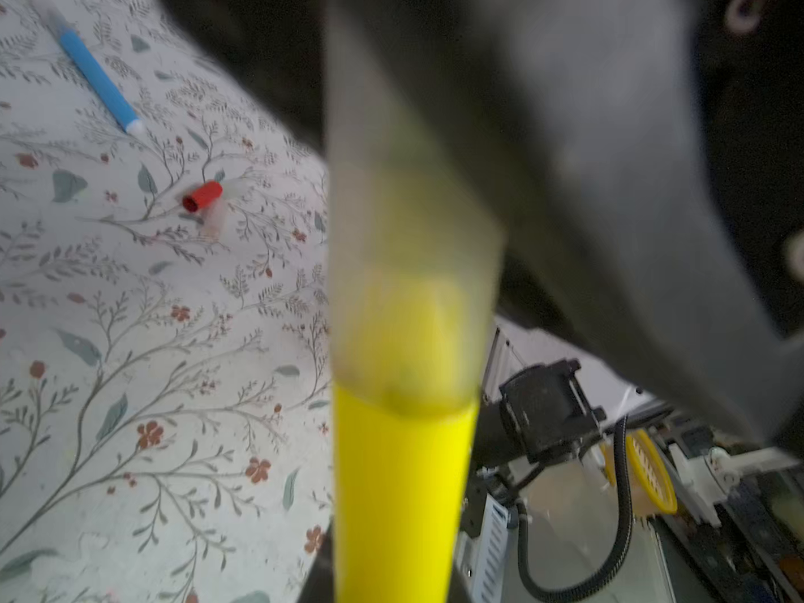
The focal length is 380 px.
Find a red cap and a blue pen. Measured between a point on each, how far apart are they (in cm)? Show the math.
Red cap: pixel (209, 193), depth ≈ 35.1 cm
Blue pen: pixel (46, 9), depth ≈ 34.2 cm
Gap across the image ≈ 20.9 cm
Depth gap = 35.1 - 34.2 = 0.9 cm
Distance = sqrt(gap across the image^2 + depth gap^2) = sqrt(20.9^2 + 0.9^2) = 20.9 cm
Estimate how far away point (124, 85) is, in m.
0.364
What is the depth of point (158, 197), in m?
0.326
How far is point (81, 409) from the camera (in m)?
0.218
